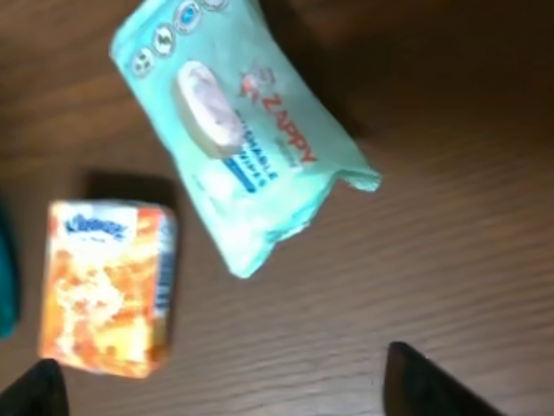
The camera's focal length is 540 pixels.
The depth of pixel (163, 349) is 9.5 inches.
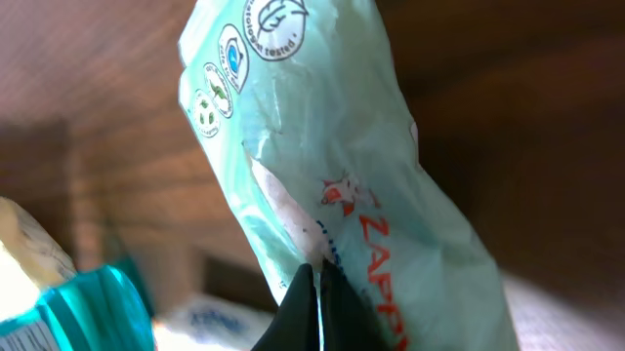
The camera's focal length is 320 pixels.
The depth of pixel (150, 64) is 5.3 inches.
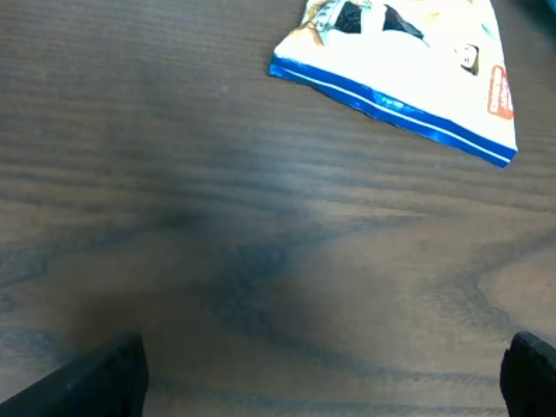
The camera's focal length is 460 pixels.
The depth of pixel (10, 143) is 7.7 inches.
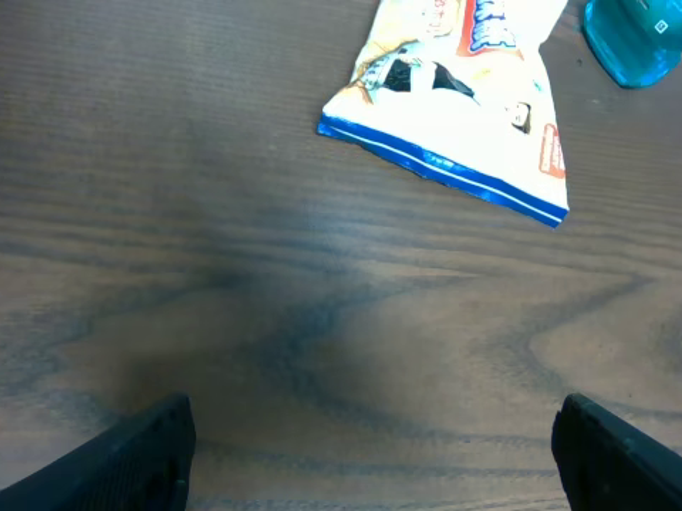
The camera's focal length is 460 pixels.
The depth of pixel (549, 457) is 7.7 inches.
